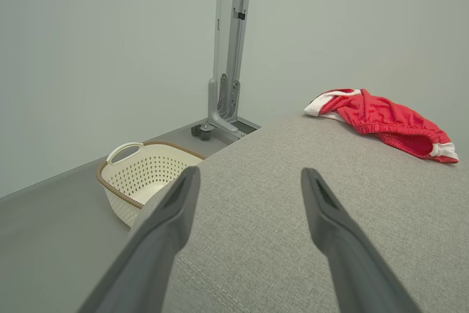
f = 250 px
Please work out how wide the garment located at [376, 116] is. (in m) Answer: 0.071
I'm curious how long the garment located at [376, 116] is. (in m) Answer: 0.249
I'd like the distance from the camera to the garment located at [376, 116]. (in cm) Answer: 44.4
